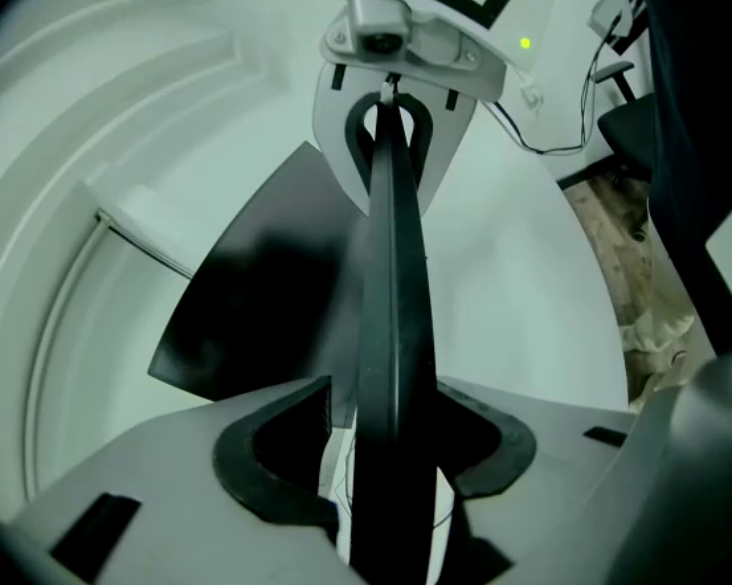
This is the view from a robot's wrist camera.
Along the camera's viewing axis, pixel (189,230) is 17.5 inches out.
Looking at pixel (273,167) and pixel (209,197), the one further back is pixel (273,167).
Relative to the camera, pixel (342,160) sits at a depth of 4.7 inches.
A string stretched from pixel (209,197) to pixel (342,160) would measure 24.8 inches.
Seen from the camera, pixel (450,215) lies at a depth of 22.6 inches.
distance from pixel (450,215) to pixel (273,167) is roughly 26.2 inches
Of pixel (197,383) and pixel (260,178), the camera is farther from pixel (260,178).
